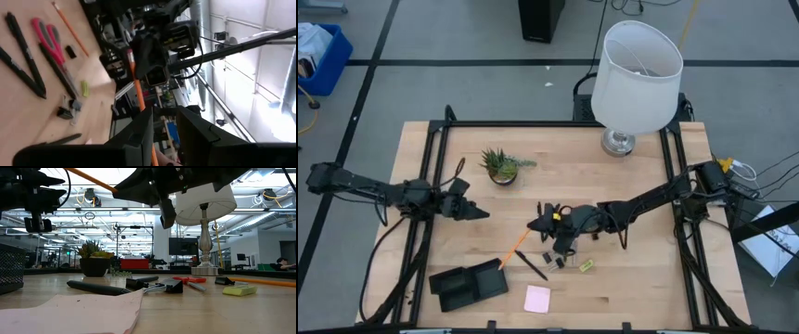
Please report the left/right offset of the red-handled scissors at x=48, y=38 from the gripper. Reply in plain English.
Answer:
The lateral offset of the red-handled scissors at x=48, y=38 from the gripper fingertips is 225 millimeters left.
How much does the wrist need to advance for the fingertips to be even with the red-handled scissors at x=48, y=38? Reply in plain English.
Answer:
Depth-wise, along the approach, the red-handled scissors at x=48, y=38 lies in front of the fingers by 233 millimeters.
